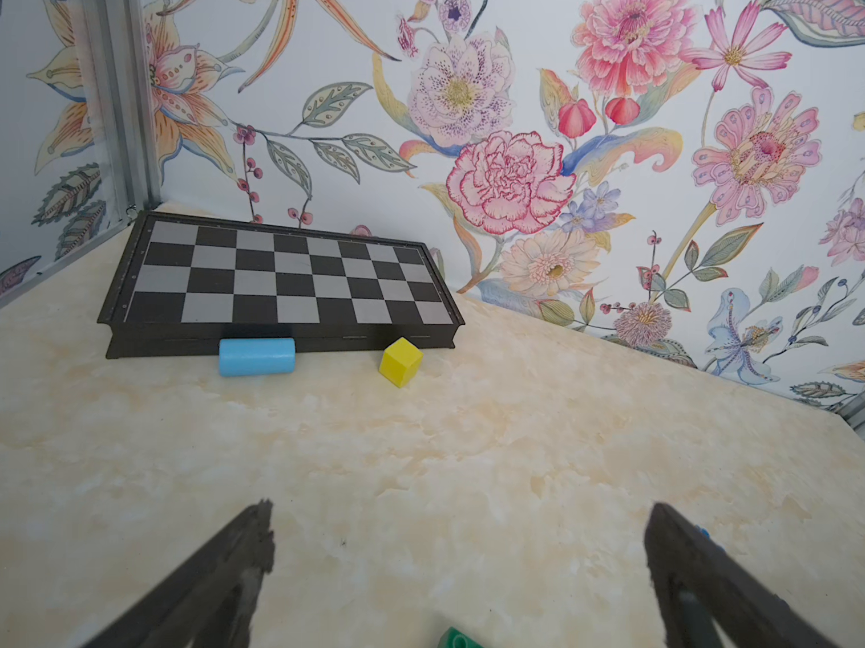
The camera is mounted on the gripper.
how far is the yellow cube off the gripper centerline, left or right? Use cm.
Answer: 5.6 centimeters left, approximately.
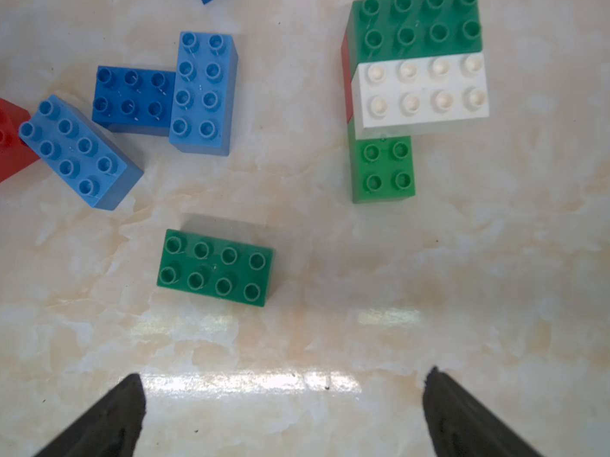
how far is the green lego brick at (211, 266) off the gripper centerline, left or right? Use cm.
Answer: 4.6 centimeters left, approximately.
